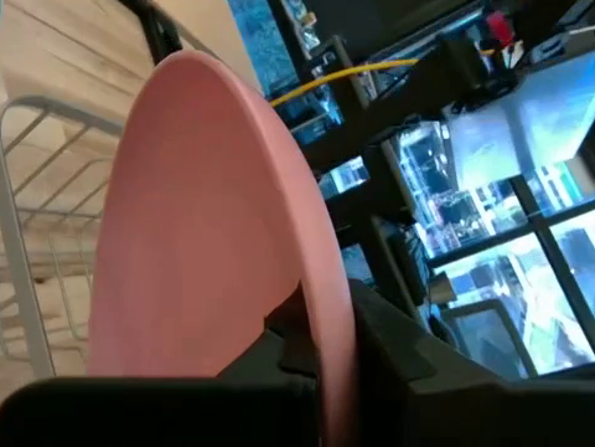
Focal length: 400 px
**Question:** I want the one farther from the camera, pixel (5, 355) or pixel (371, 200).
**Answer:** Pixel (371, 200).

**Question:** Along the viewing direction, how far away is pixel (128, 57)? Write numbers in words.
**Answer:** Twenty-four inches.

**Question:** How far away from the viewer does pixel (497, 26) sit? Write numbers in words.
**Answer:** Sixteen inches.

